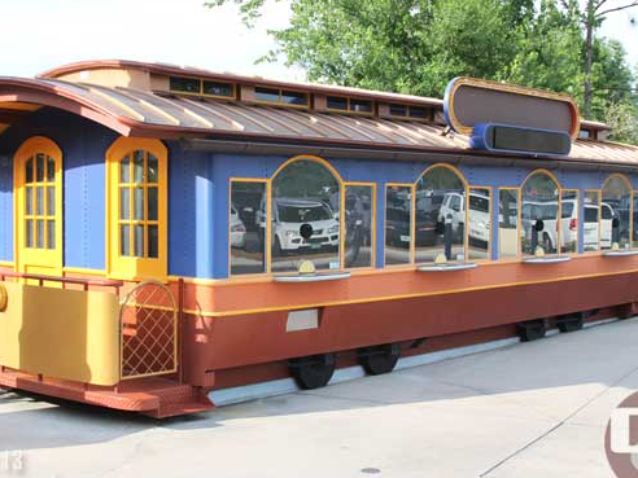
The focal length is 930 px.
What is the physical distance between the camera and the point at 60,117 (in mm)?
9929

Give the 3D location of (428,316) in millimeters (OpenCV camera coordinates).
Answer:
(1307, 928, 11067)

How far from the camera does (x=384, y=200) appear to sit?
411 inches

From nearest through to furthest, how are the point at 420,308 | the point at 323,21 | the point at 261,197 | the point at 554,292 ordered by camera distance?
the point at 261,197, the point at 420,308, the point at 554,292, the point at 323,21

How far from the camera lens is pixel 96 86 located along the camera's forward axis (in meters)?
9.09

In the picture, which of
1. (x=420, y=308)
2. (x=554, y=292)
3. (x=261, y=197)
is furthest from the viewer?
(x=554, y=292)

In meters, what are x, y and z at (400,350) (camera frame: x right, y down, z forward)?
(0.96, 1.32, 10.96)

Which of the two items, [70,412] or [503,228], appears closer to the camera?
[70,412]

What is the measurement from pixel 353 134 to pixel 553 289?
494 cm

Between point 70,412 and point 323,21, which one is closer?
point 70,412

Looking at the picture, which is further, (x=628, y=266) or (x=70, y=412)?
(x=628, y=266)

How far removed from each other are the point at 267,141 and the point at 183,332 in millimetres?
1966

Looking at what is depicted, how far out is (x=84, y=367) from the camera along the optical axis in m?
8.14

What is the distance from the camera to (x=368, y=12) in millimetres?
26192

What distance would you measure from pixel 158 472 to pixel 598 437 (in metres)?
3.69

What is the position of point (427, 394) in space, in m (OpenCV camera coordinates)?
(1.13, 1.62, 9.67)

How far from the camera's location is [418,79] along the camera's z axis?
25.6 meters

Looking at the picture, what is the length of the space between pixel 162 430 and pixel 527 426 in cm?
319

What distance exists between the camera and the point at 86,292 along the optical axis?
26.8 feet

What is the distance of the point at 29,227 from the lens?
10.6 meters

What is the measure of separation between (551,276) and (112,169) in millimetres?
6818

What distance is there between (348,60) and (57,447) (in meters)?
20.5

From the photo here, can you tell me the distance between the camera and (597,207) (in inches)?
567
